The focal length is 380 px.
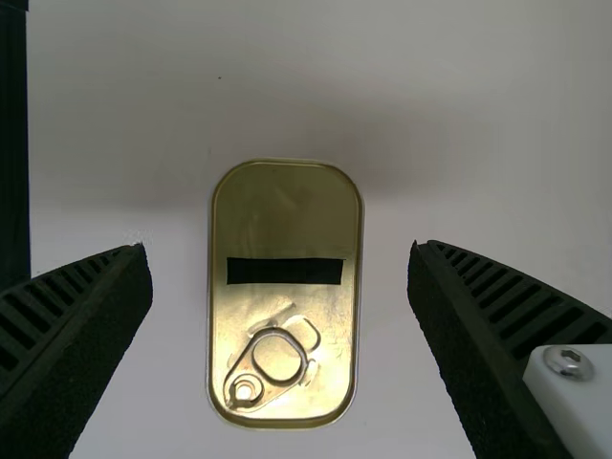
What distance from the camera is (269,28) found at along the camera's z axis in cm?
17.9

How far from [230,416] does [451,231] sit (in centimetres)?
13.4

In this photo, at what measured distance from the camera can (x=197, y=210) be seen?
0.18 metres

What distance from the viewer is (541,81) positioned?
193 mm

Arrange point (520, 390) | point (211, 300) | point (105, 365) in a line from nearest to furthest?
1. point (520, 390)
2. point (105, 365)
3. point (211, 300)

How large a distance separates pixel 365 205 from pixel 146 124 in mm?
112

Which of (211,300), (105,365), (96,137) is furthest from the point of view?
(96,137)

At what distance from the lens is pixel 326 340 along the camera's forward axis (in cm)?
14.1

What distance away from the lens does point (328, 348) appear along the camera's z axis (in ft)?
0.47

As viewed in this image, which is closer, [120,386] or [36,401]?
[36,401]

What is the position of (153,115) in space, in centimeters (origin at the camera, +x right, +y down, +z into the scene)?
(-7.2, -5.4, 17.6)

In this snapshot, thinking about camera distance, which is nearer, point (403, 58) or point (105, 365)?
point (105, 365)

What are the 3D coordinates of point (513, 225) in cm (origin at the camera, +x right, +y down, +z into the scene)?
(10.8, -0.2, 19.5)

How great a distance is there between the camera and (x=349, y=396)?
0.14 m

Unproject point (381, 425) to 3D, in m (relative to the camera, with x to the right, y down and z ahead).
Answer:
(0.039, 0.102, 0.193)

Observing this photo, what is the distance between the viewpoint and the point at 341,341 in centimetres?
14.2

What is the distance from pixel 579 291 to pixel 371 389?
12.4 centimetres

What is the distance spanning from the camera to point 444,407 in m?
0.20

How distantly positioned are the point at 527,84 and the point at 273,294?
0.17 meters

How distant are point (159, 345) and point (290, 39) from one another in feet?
0.53

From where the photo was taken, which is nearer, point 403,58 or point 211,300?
point 211,300

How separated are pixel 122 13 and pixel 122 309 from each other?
0.15 meters

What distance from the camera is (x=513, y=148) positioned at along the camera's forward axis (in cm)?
19.3
